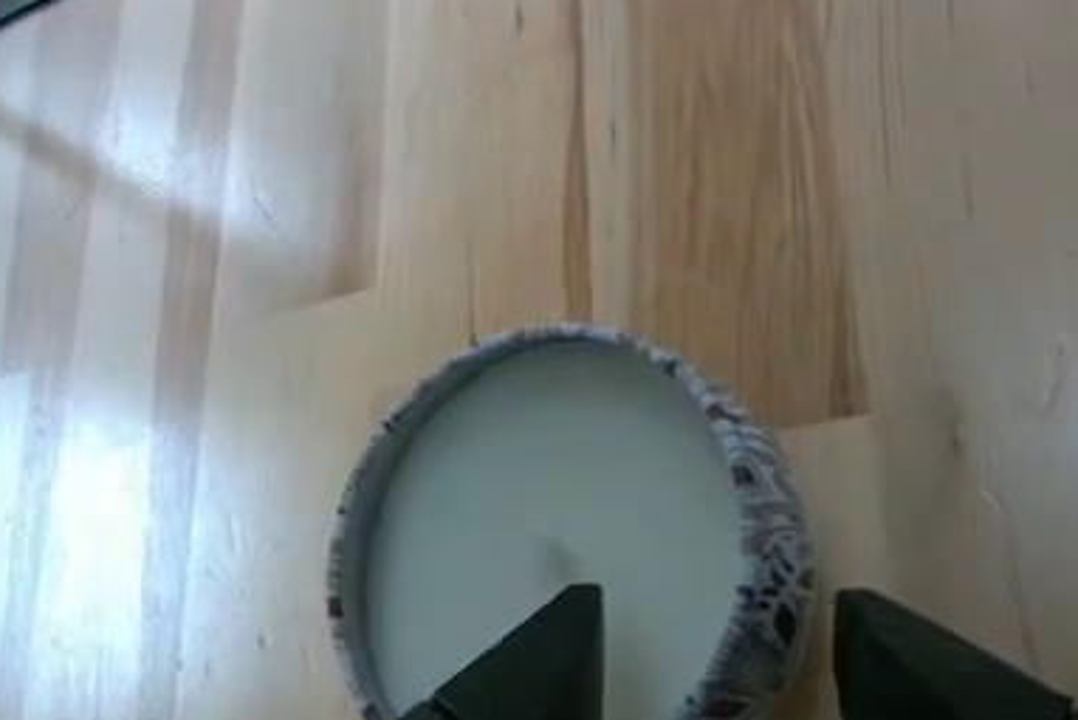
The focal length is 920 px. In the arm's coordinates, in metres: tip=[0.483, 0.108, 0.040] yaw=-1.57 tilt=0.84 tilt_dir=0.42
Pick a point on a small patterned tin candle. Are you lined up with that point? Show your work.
Small patterned tin candle: pixel (579, 549)
Going straight down, the gripper lands at: (729, 649)
Gap right in the image: about -0.015 m
Gap up in the image: about 0.012 m
Image right, in the arm's axes = (cos(yaw), sin(yaw)) = (cos(-1.57), sin(-1.57)) = (0.001, -1.000)
Image up, in the arm's axes = (-sin(yaw), cos(yaw)) = (1.000, 0.001)
Move = gap right * image right + gap up * image up = -0.015 * (0.001, -1.000) + 0.012 * (1.000, 0.001) = (0.012, 0.015) m
Target = tip + move = (0.483, 0.108) + (0.012, 0.015) = (0.495, 0.123) m
Length of the move = sqrt(0.012^2 + 0.015^2) = 0.019 m
Lined up (within 0.02 m)? 0.019 < 0.02, so yes
